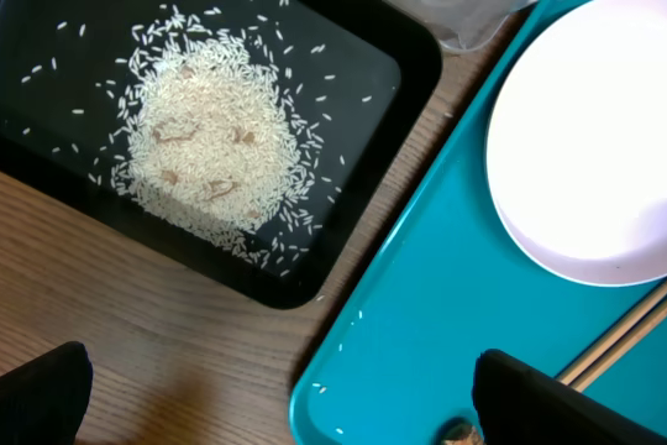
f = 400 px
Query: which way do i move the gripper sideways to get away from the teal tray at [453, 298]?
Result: left
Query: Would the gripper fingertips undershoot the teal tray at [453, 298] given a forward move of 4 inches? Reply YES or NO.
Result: YES
